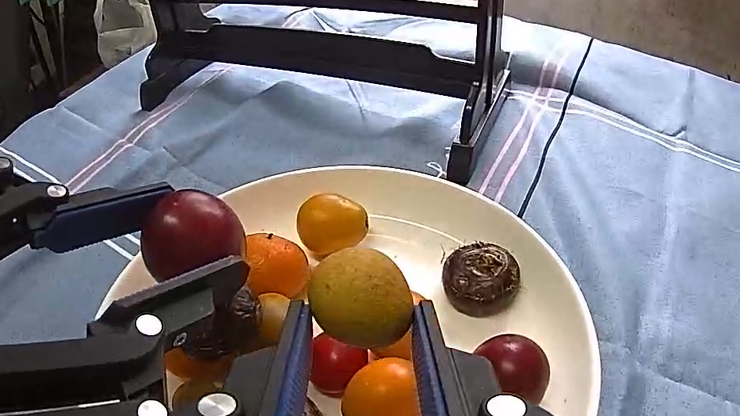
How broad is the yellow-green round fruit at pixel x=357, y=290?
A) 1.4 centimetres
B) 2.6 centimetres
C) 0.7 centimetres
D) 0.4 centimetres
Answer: B
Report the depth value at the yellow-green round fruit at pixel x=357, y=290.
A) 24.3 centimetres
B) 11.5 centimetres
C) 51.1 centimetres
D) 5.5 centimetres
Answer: B
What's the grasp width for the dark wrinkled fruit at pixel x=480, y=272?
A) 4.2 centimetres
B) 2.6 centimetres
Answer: A
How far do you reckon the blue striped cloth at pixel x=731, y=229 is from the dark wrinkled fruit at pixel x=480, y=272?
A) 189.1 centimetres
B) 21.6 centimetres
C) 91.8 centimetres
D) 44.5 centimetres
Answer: B
